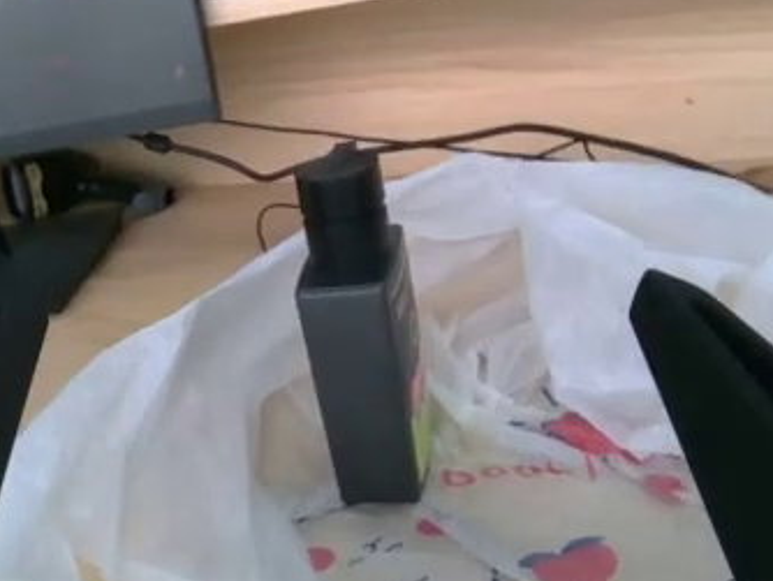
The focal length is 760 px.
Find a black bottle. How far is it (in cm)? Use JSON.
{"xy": [355, 295], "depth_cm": 26.2}
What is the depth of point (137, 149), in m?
0.73
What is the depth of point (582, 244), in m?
0.33
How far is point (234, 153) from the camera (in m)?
0.69
